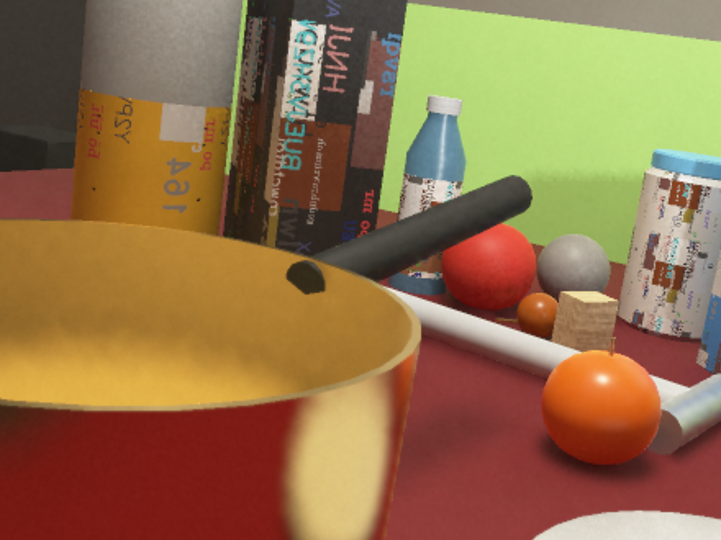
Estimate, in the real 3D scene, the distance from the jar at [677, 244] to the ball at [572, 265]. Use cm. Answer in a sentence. Measured point to point, the jar at [677, 244] and the ball at [572, 265] are 9.3 cm apart.
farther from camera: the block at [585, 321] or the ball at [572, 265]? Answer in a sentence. Of the block at [585, 321] and the ball at [572, 265], the one farther from the camera is the ball.
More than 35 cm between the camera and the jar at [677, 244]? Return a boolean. True
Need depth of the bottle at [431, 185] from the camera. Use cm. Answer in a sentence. The depth of the bottle at [431, 185] is 79.3 cm.
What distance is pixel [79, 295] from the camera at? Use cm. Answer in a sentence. The z-distance from the camera to pixel [79, 295] is 39.8 cm.
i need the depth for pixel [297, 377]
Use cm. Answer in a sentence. From where the picture was taken, pixel [297, 377] is about 38.9 cm away.
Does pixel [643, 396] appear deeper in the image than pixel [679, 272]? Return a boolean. False
